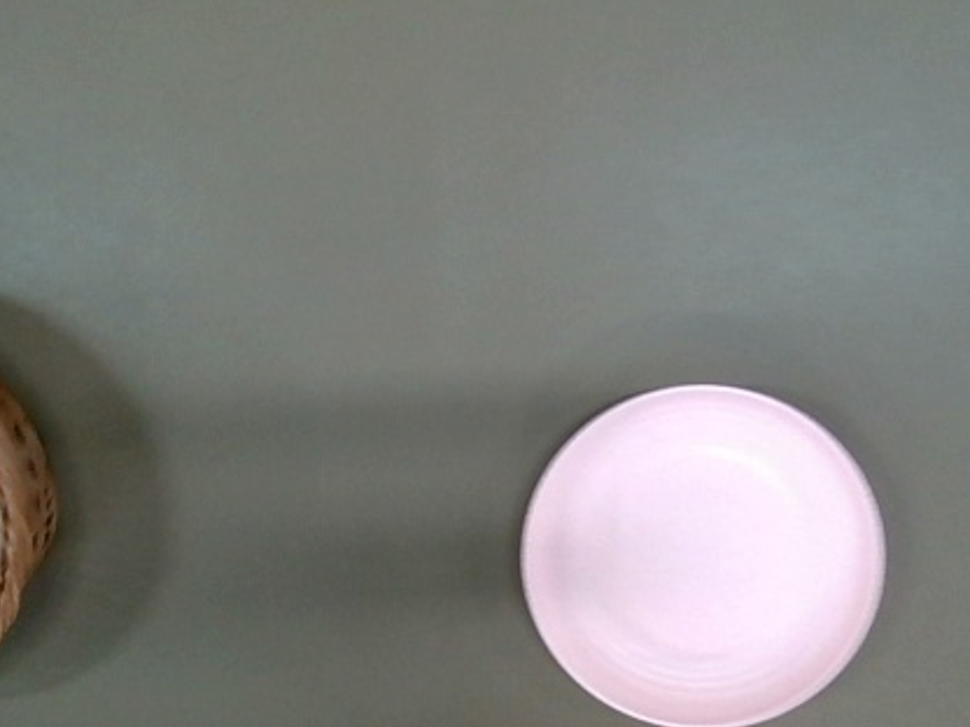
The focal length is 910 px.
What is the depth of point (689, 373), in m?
0.505
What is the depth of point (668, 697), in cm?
51.5
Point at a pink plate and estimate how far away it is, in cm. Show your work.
Pixel: (703, 544)
Endpoints: (523, 558), (882, 558)
Size in the image = 882 - 523 = 359 px
True size: about 19.8 cm
Depth = focal length * true size / size in the image = 910 * 19.8 / 359 = 50.2 cm
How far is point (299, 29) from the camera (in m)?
0.490
